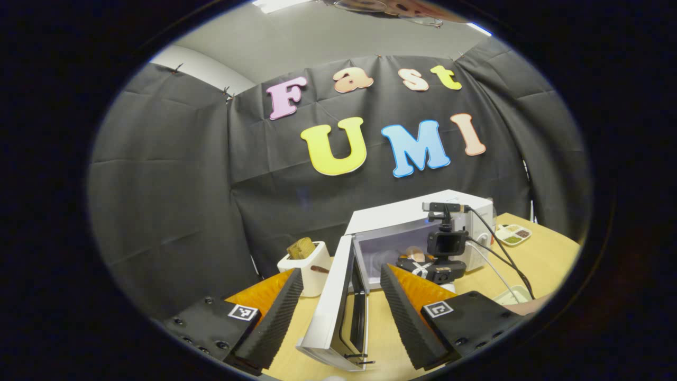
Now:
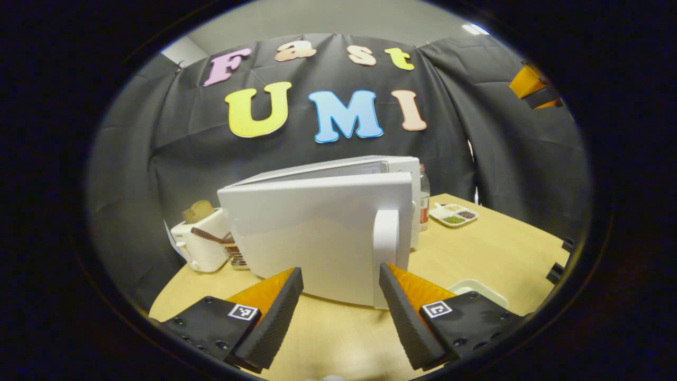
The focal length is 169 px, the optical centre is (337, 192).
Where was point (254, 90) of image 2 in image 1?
[328, 126]
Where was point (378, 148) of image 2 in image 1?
[447, 177]
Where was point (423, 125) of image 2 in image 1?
[483, 148]
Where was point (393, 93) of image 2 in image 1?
[452, 118]
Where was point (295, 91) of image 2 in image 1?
[367, 126]
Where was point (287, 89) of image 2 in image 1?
[360, 125]
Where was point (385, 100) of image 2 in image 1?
[447, 127]
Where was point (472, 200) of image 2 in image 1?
[527, 216]
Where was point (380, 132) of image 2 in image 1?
[447, 161]
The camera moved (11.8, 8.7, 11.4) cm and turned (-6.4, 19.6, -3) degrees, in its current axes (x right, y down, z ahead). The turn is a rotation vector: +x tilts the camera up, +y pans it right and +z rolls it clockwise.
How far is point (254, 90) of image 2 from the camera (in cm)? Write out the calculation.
Match in image 1: (328, 126)
Lens distortion: too large to triangulate
Estimated depth ≈ 64.6 cm
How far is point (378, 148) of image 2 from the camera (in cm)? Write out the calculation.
Match in image 1: (447, 177)
Lens distortion: too large to triangulate
Estimated depth ≈ 83.2 cm
